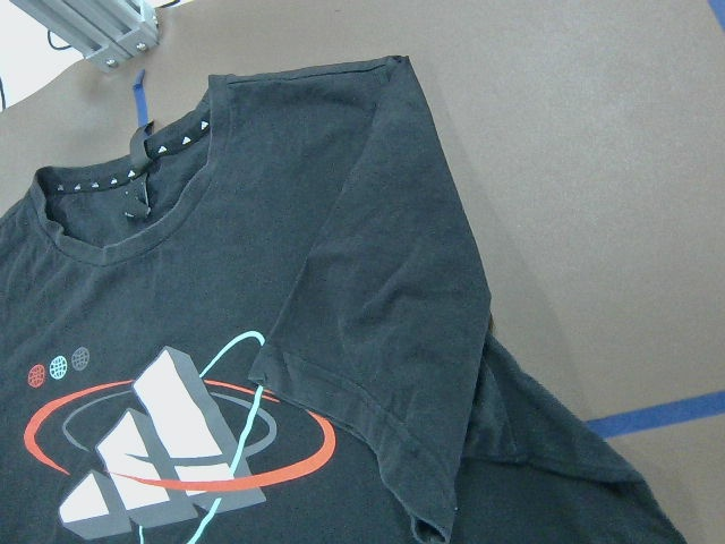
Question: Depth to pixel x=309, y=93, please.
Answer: Pixel x=309, y=93 sits about 14.8 inches away.

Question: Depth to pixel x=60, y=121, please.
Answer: Pixel x=60, y=121 sits about 18.8 inches away.

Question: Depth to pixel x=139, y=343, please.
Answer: Pixel x=139, y=343 sits about 15.0 inches away.

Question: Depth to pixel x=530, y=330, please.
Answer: Pixel x=530, y=330 sits about 11.2 inches away.

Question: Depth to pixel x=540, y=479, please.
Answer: Pixel x=540, y=479 sits about 10.3 inches away.

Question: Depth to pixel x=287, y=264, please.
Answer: Pixel x=287, y=264 sits about 13.8 inches away.

